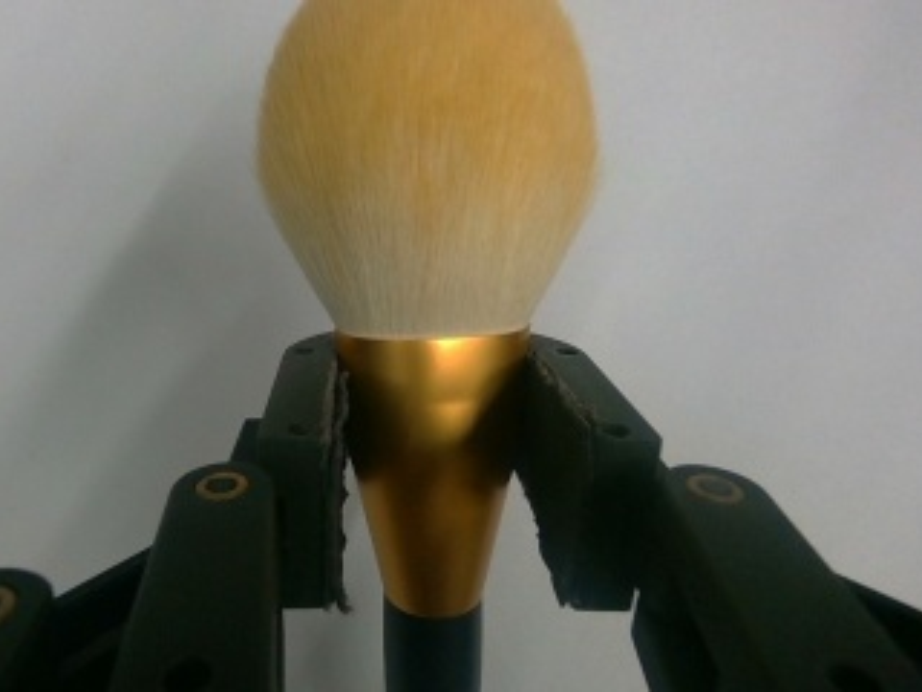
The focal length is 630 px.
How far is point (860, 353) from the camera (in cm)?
16.2
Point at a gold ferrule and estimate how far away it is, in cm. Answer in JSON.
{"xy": [430, 384], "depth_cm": 8.0}
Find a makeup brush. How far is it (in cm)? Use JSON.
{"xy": [427, 151], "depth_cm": 6.7}
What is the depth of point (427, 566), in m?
0.09
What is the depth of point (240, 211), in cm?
15.7
